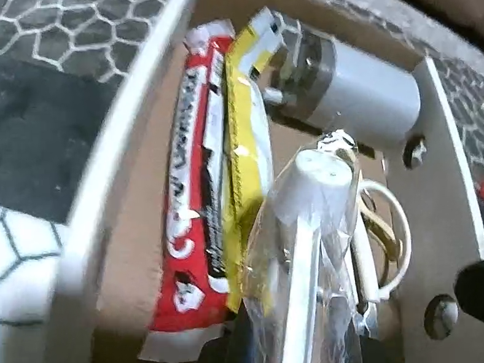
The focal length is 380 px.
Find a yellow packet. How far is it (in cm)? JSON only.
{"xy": [245, 142], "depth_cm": 19.7}
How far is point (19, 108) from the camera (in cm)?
16.5
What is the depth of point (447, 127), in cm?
21.6
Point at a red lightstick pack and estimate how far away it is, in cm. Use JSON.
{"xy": [199, 185], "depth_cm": 17.0}
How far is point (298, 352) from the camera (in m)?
0.092
